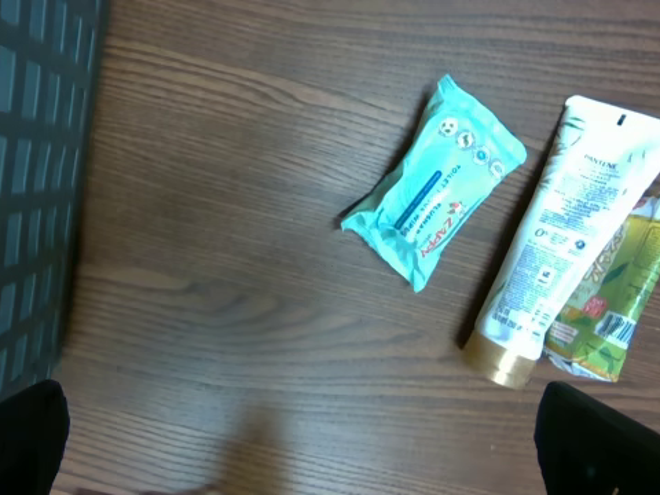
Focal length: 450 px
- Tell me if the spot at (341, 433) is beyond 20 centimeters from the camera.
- yep
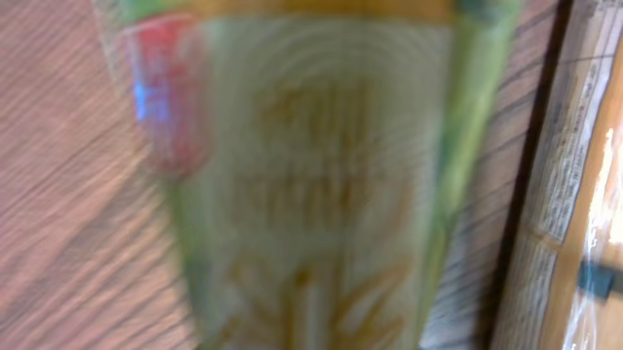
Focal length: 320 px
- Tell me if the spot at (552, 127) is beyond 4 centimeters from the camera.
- yep
